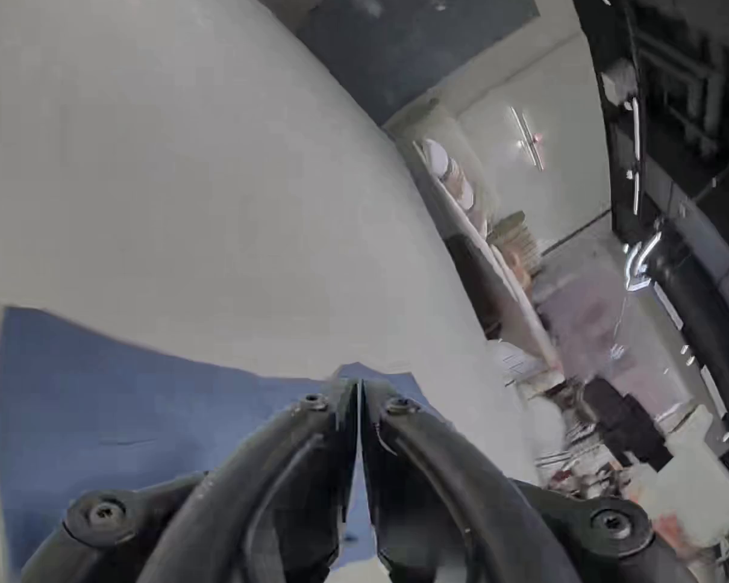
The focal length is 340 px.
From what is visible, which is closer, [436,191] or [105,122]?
[105,122]

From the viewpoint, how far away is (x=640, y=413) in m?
0.26

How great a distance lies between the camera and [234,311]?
243 mm

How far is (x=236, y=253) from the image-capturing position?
274 mm

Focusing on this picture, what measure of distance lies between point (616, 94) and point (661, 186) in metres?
1.29

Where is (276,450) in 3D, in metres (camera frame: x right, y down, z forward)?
(-0.020, 0.037, 0.073)

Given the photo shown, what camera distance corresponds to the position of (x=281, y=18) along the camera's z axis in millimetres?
1417

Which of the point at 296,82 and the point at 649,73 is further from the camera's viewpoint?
the point at 649,73

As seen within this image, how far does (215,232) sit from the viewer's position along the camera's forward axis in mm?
262

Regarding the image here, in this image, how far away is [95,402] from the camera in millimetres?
128

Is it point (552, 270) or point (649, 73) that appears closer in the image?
point (649, 73)

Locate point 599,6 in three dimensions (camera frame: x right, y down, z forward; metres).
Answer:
(2.475, -2.821, 2.087)

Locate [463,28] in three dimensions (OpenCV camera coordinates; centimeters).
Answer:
(87.8, -226.4, 228.8)

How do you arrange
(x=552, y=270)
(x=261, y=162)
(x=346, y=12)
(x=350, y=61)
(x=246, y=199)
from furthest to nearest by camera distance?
(x=552, y=270)
(x=350, y=61)
(x=346, y=12)
(x=261, y=162)
(x=246, y=199)

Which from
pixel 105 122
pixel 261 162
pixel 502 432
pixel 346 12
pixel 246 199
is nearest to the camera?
pixel 105 122

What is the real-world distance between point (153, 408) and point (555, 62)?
4030 mm

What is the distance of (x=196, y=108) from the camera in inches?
12.17

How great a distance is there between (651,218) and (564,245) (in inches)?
72.26

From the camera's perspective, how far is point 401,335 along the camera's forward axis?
0.47 meters

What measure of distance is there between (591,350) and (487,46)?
6002mm

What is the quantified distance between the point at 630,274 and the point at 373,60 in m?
3.64

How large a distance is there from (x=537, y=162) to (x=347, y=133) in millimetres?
3860

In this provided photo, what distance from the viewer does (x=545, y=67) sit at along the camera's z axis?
267.7 cm
